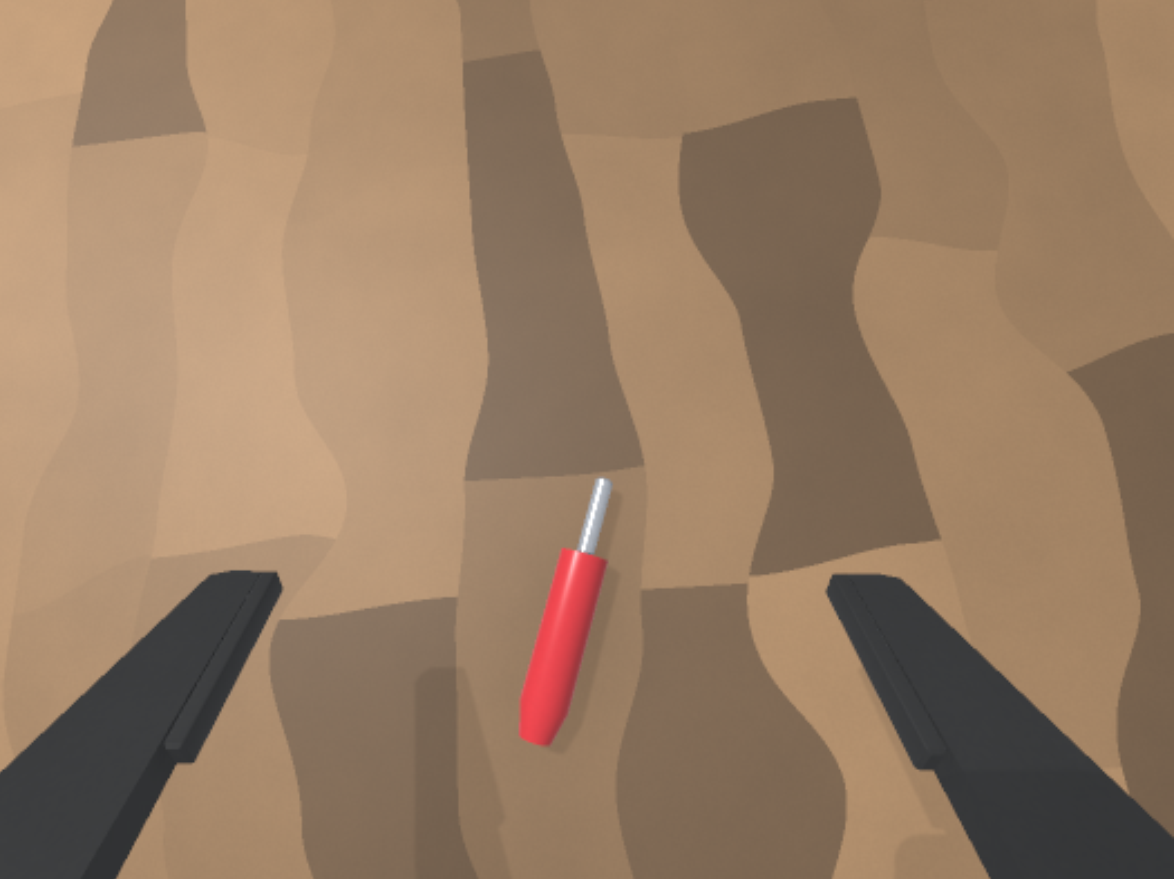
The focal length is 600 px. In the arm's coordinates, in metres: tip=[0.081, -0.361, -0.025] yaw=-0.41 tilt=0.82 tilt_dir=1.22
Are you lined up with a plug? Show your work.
Plug: pixel (564, 629)
Going straight down, the gripper lands at: (563, 585)
Gap right in the image ≈ 0.000 m
Gap up in the image ≈ -0.009 m
Image right, in the arm's axes = (cos(yaw), sin(yaw)) = (cos(-0.41), sin(-0.41)) = (0.917, -0.399)
Image up, in the arm's axes = (-sin(yaw), cos(yaw)) = (0.399, 0.917)
Move = gap right × image right + gap up × image up = 0.000 × (0.917, -0.399) + (-0.009) × (0.399, 0.917) = (-0.004, -0.008) m
Target = tip + move = (0.081, -0.361) + (-0.004, -0.008) = (0.077, -0.369) m
Distance to move = √((-0.004)² + (-0.008)²) = 0.009 m
Lined up (within 0.02 m)? 0.009 < 0.02, so yes
